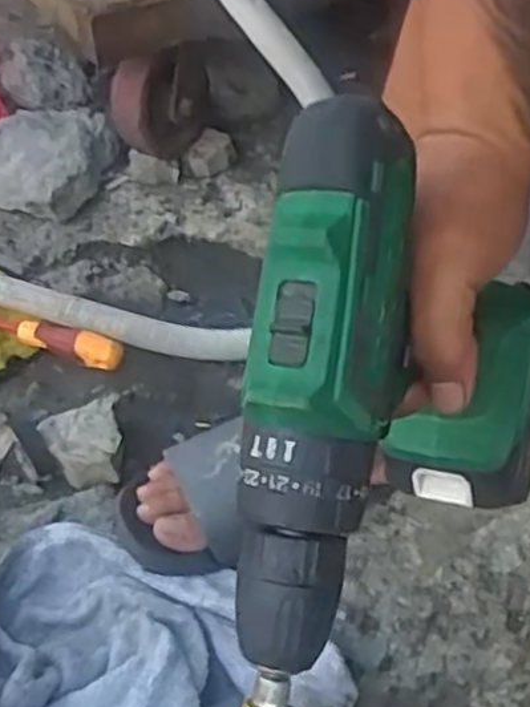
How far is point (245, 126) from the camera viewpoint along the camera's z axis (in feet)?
3.817

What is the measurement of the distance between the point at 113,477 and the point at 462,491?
364 mm

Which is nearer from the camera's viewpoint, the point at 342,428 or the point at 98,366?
the point at 342,428

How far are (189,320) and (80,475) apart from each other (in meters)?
0.288

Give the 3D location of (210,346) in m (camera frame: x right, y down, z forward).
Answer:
(-0.056, -0.006, 0.874)

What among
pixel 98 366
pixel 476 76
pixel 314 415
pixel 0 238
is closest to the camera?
pixel 314 415

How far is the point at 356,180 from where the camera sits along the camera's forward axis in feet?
0.938

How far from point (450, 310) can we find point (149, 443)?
0.512 meters

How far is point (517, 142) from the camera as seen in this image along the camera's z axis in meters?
0.350

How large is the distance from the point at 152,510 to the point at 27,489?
160mm

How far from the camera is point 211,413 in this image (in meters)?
0.831

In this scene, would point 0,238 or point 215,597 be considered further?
point 0,238

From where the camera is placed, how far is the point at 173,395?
836 mm

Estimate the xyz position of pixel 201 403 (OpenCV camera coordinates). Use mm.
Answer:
(-63, 49, 834)

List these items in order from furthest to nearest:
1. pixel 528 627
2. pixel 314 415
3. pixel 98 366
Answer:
pixel 98 366
pixel 528 627
pixel 314 415

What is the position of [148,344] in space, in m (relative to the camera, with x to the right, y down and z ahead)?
(-0.119, -0.008, 0.868)

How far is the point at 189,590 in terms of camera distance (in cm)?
59.5

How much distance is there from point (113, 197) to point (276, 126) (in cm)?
24.7

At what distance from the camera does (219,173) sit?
1084 millimetres

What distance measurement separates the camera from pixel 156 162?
106.9 centimetres

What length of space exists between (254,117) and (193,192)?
18.0 centimetres

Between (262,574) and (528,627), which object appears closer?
(262,574)

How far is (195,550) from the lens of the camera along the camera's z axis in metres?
0.618
